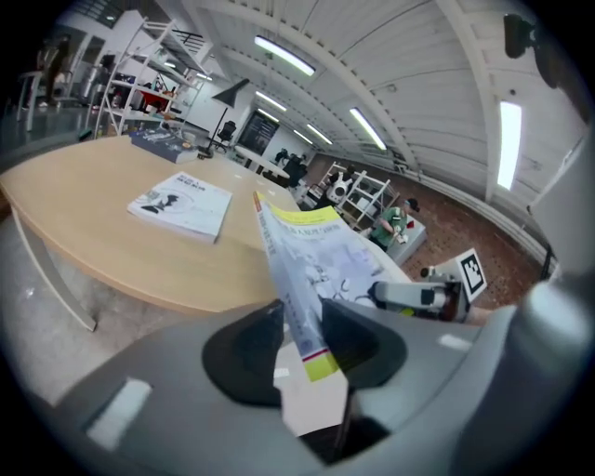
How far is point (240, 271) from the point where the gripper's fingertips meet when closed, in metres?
0.176

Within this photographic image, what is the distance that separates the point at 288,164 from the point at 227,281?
3.387m

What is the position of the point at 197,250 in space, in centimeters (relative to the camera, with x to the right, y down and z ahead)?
(-17.9, 3.2, 21.5)

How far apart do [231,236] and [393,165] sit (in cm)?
434.8

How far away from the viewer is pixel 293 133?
200.40 inches

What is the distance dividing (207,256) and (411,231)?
2.978 metres

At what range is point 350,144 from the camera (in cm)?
432.2

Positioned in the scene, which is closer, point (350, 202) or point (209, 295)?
point (209, 295)

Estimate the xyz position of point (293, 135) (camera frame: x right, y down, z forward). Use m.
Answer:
(-0.232, -4.051, 5.138)

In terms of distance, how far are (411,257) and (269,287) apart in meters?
3.353

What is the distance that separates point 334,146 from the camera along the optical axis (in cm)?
520.2

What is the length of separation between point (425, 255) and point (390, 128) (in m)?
2.663

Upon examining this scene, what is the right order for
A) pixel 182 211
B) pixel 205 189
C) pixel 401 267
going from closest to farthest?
pixel 182 211
pixel 205 189
pixel 401 267

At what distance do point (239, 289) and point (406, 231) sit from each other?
295.0cm

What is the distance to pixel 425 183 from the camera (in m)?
2.485

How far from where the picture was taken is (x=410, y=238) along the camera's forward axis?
216.3 cm

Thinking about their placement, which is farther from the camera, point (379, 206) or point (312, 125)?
point (312, 125)

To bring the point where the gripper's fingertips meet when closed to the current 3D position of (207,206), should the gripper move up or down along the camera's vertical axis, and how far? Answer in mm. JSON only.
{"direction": "up", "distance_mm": 116}

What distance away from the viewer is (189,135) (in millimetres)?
2331

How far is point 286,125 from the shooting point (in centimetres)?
483.0

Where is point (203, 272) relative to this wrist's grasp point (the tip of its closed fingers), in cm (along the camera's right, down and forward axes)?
(-16.0, 1.1, 8.3)

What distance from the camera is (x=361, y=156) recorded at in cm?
458.0

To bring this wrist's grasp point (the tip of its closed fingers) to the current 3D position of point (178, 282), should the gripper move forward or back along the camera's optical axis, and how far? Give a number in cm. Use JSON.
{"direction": "forward", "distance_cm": 4.8}

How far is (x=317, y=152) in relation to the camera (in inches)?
228.10

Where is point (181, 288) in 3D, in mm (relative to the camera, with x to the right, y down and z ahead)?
(-164, 79, 155)

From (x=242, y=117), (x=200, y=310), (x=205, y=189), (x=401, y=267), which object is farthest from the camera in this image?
(x=242, y=117)

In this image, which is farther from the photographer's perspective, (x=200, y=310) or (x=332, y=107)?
(x=332, y=107)
